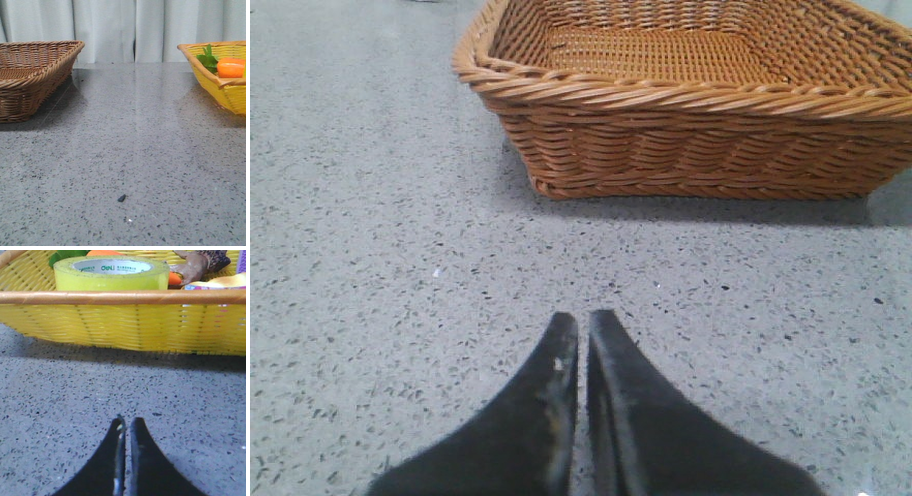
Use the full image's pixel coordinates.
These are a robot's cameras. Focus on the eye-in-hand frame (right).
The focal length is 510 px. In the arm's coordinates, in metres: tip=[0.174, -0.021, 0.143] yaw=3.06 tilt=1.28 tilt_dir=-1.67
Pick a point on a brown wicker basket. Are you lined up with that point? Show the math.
Brown wicker basket: pixel (695, 134)
Where the gripper would land, going straight down: (565, 467)
Offset right in the picture ≈ 0.044 m
Offset up in the picture ≈ 0.106 m
Picture right, in the arm's axes = (cos(yaw), sin(yaw)) = (cos(3.06), sin(3.06)) = (-0.997, 0.082)
Picture up, in the arm's axes = (-sin(yaw), cos(yaw)) = (-0.082, -0.997)
Move = offset right * picture right + offset up * picture up = 0.044 * (-0.997, 0.082) + 0.106 * (-0.082, -0.997) = (-0.053, -0.102) m
Goal = tip + move = (0.174, -0.021) + (-0.053, -0.102) = (0.121, -0.123) m
Distance to move = sqrt((-0.053)^2 + (-0.102)^2) = 0.115 m
Lined up (within 0.02 m)? 0.115 >= 0.02, so no
